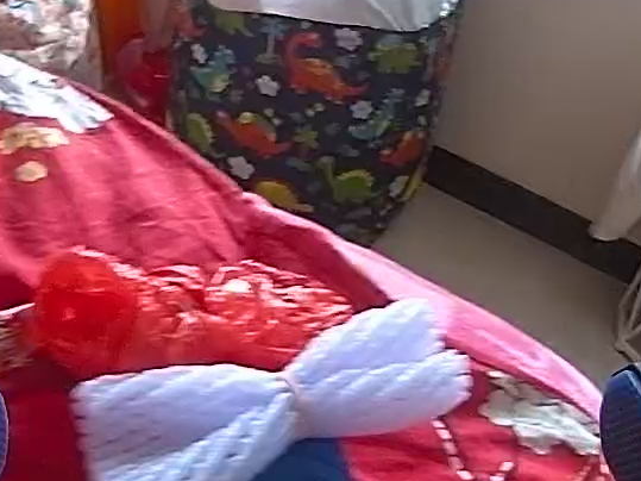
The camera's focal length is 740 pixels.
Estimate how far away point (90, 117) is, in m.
0.487
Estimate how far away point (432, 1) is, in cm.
118.6
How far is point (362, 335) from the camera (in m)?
0.285
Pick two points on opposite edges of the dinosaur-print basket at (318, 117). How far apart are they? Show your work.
Physical span ≈ 50.4 cm
Opposite edges: (170, 104), (436, 117)
Span in pixels = √((436 - 170)² + (117 - 104)²) = 266 px
